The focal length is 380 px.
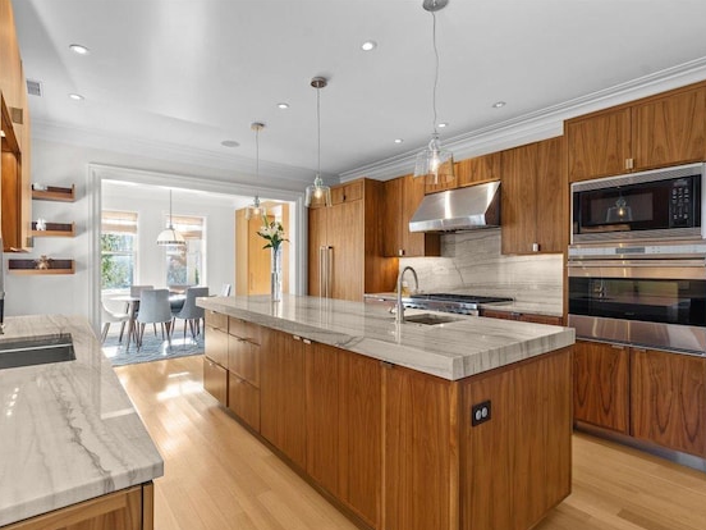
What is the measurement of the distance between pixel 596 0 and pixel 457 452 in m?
2.43

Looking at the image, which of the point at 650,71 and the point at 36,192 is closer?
the point at 650,71

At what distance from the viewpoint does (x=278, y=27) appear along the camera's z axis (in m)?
2.30

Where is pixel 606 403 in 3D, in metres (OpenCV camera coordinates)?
(1.80, 0.99, 2.80)

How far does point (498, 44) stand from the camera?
2524mm

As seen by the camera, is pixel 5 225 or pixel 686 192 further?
pixel 686 192

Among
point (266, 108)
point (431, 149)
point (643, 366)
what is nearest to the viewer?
point (431, 149)

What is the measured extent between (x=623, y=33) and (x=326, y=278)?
13.1 feet

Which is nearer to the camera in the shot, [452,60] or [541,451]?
[541,451]

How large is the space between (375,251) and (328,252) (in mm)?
785

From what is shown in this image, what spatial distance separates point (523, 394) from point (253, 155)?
14.4ft

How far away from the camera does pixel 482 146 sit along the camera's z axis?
4.31 metres

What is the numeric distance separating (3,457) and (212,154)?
4.64 metres

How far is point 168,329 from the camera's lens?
19.4 ft

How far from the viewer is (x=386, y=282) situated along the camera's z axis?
5.22 meters

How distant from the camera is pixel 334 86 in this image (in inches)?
121

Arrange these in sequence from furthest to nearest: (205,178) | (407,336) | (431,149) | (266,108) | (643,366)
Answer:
(205,178) > (266,108) > (643,366) > (431,149) > (407,336)

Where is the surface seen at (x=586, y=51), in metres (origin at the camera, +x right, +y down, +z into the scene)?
(1.56, -1.43, 2.65)

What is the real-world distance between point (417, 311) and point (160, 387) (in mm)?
2897

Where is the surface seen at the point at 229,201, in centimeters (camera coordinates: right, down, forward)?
(-269, -137, 809)

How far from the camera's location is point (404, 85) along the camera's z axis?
307 centimetres

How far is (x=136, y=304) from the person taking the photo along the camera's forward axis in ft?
19.0

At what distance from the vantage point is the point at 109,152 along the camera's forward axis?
164 inches
